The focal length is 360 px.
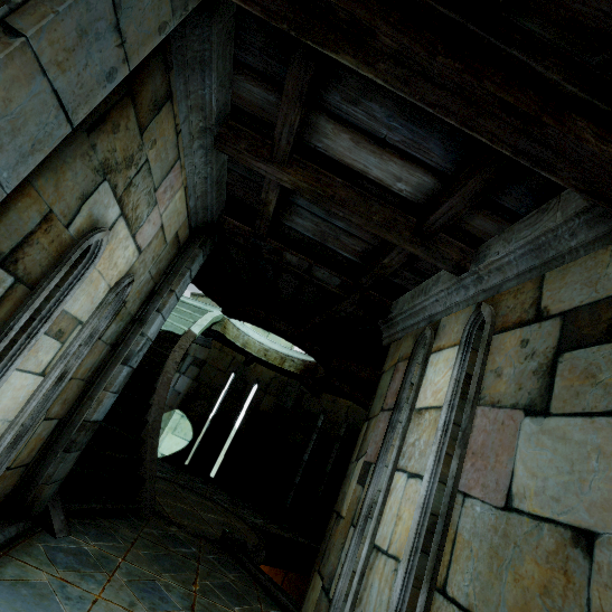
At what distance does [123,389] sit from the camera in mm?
7031

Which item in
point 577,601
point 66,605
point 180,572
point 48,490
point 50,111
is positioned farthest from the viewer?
point 180,572

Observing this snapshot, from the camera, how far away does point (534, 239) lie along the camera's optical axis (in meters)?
2.94

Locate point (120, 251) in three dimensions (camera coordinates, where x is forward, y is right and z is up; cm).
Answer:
(318, -168, 50)

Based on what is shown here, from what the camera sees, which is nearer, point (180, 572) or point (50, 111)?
point (50, 111)

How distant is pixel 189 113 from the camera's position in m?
3.01

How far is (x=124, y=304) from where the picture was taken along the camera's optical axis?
390cm

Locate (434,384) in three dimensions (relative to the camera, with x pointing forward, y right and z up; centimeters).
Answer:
(362, 128, -77)

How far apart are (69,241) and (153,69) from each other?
130 cm

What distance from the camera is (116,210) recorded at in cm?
279

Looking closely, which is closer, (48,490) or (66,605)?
(66,605)

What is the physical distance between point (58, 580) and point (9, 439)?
4.93ft

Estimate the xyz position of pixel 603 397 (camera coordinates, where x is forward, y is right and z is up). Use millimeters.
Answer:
(1960, 1586, -485)

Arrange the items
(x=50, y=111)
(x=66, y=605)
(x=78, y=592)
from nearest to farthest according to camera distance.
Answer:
(x=50, y=111), (x=66, y=605), (x=78, y=592)

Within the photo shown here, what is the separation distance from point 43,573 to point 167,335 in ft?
19.1

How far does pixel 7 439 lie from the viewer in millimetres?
2872

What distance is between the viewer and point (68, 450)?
3985 mm

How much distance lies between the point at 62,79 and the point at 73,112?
0.16 m

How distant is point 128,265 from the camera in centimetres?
348

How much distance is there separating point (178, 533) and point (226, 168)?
19.0 feet

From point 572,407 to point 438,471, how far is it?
1217mm

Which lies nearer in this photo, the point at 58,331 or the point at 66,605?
the point at 58,331

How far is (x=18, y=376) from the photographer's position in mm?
2663
